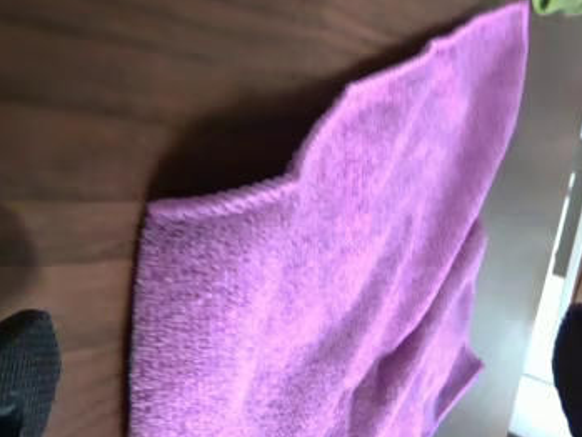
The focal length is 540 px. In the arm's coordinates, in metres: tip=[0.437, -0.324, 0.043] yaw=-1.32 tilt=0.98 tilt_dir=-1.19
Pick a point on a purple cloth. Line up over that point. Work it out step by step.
Purple cloth: at (309, 267)
Going straight down, the gripper lands at: (113, 248)
Offset right in the picture: about 0.070 m
Offset up in the picture: about -0.040 m
Picture right, in the arm's axes = (cos(yaw), sin(yaw)) = (cos(-1.32), sin(-1.32)) = (0.248, -0.969)
Picture up, in the arm's axes = (-sin(yaw), cos(yaw)) = (0.969, 0.248)
Move = offset right * picture right + offset up * picture up = 0.070 * (0.248, -0.969) + (-0.040) * (0.969, 0.248) = (-0.021, -0.078) m
Target = tip + move = (0.437, -0.324) + (-0.021, -0.078) = (0.416, -0.402) m
Length of the move = sqrt((-0.021)^2 + (-0.078)^2) = 0.081 m
Lined up to begin with (within 0.02 m)? 0.081 >= 0.02, so no
